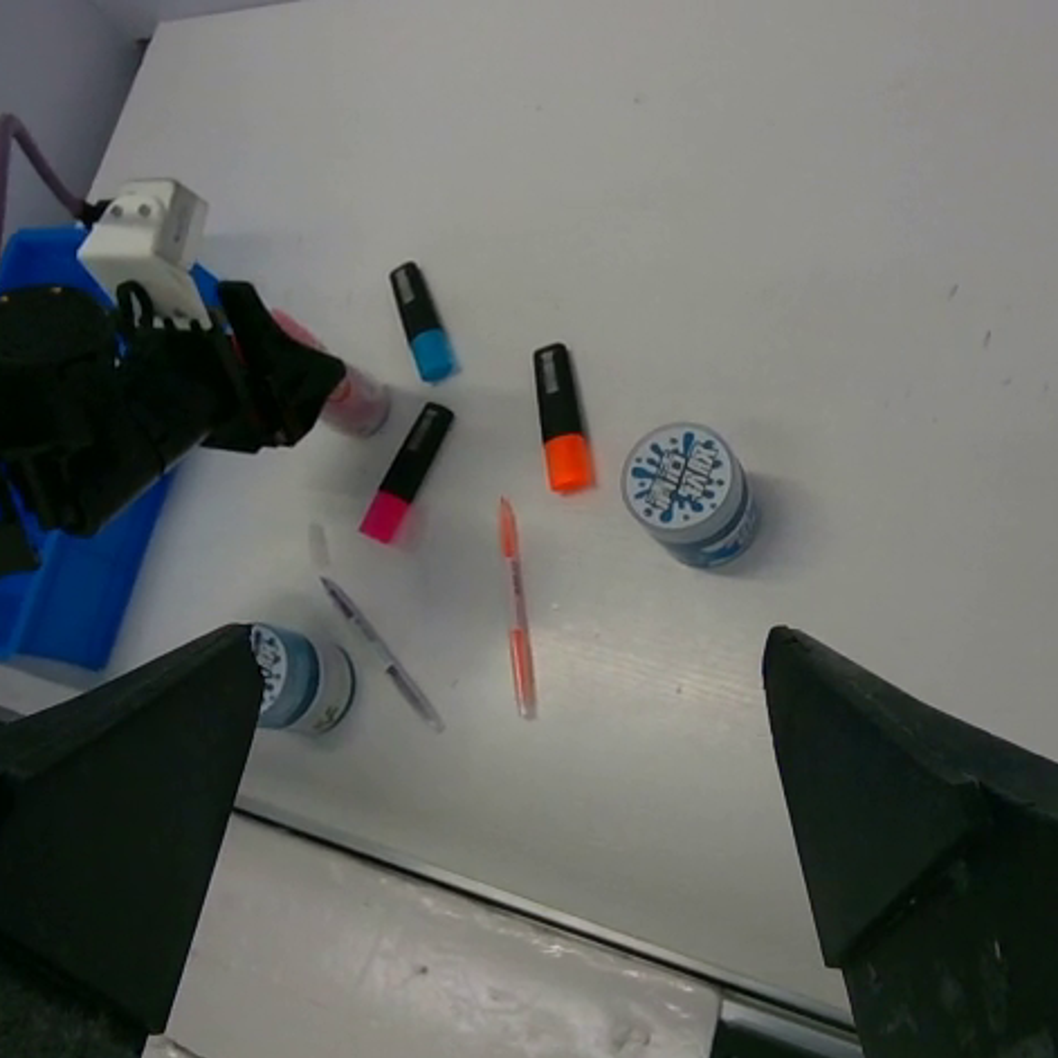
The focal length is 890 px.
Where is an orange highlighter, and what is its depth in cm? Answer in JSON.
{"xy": [560, 416], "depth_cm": 57.3}
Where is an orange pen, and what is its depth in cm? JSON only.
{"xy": [520, 650], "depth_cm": 55.2}
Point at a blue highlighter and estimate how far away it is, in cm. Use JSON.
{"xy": [425, 335], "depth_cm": 63.5}
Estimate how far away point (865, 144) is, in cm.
56.0
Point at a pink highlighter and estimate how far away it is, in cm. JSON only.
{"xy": [385, 515], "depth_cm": 60.5}
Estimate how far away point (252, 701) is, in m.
0.146
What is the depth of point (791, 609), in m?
0.496
